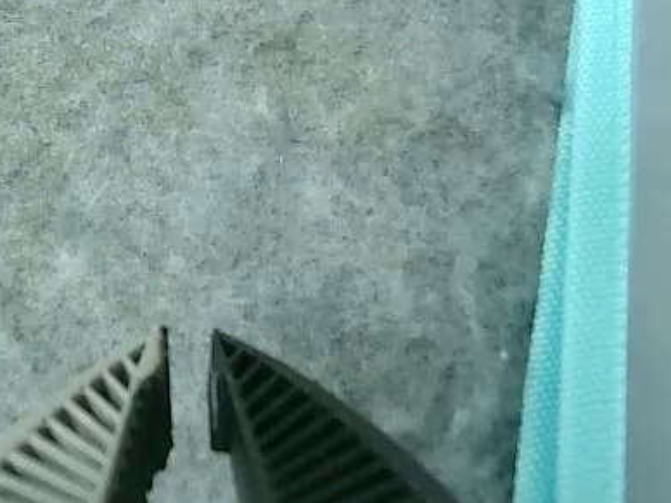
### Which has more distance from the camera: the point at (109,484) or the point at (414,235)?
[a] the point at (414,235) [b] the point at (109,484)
[a]

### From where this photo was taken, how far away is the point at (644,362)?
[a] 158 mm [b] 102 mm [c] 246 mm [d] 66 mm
[a]

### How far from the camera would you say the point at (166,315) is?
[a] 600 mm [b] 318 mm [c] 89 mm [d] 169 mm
[d]

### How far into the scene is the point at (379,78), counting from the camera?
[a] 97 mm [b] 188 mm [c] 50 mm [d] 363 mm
[b]

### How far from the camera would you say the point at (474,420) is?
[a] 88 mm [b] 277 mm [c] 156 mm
[c]

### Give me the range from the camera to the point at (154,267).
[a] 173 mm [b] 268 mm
[a]

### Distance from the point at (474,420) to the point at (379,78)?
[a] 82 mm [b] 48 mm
[a]

